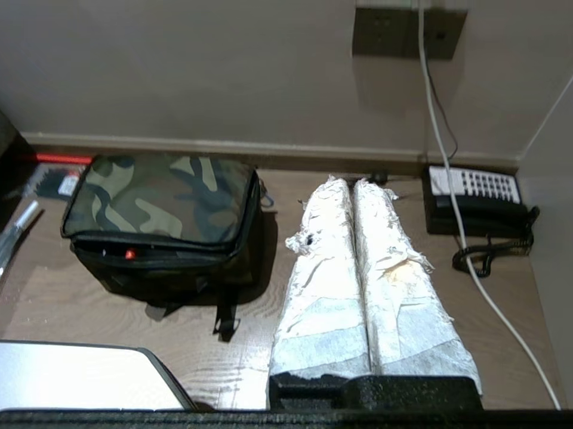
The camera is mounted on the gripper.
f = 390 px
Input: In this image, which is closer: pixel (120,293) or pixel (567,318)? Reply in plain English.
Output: Looking at pixel (120,293) and pixel (567,318), the camera sits closer to pixel (567,318).
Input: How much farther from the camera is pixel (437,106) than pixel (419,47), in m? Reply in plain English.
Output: Depth-wise, pixel (437,106) exceeds pixel (419,47) by 0.110 meters.
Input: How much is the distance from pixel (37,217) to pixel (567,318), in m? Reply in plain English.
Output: The Euclidean distance from pixel (37,217) to pixel (567,318) measures 1.123 meters.
